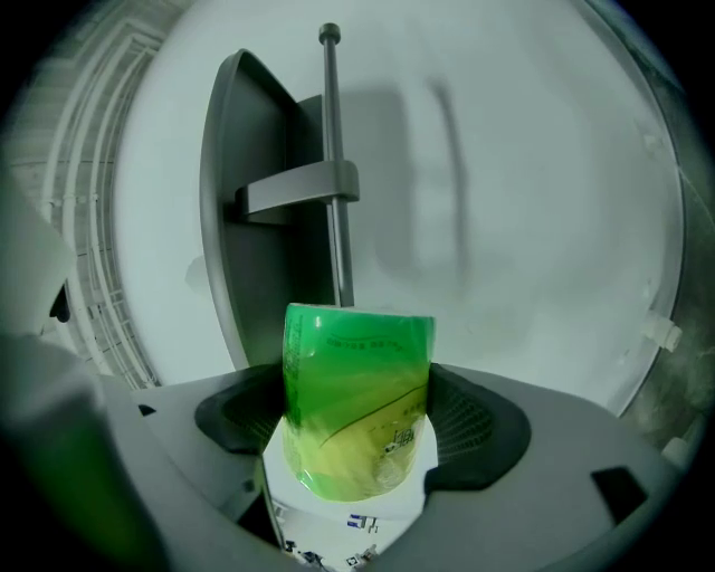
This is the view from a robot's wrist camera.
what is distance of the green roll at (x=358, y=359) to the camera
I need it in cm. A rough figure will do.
6
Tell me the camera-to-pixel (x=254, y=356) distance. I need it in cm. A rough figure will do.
9
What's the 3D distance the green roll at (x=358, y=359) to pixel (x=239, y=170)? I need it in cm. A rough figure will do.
12
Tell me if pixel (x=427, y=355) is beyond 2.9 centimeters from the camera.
Yes
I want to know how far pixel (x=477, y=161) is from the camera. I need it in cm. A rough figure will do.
9
